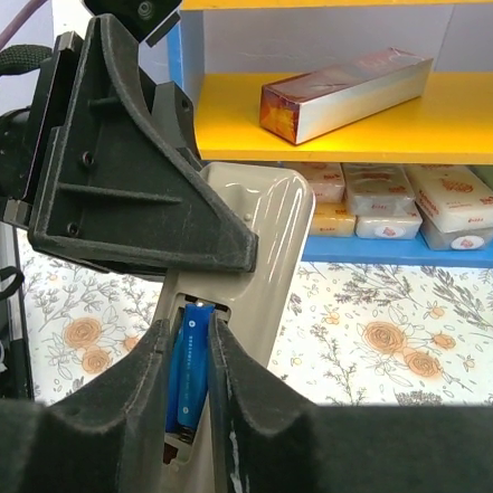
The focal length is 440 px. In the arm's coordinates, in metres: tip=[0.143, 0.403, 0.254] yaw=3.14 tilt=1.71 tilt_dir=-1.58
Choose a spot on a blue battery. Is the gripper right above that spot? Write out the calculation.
Blue battery: pixel (190, 363)
Spot straight below the gripper: (189, 343)
Gap right in the image ≈ 0.000 m
Gap up in the image ≈ -0.005 m
Image right, in the arm's axes = (cos(yaw), sin(yaw)) = (cos(3.14), sin(3.14)) = (-1.000, 0.002)
Image up, in the arm's axes = (-sin(yaw), cos(yaw)) = (-0.002, -1.000)
Move = gap right × image right + gap up × image up = 0.000 × (-1.000, 0.002) + (-0.005) × (-0.002, -1.000) = (0.000, 0.005) m
New position = tip + move = (0.143, 0.403) + (0.000, 0.005) = (0.143, 0.408) m
Length of the move = √(0.000² + 0.005²) = 0.005 m
Lined up (within 0.02 m)? 0.005 < 0.02, so yes
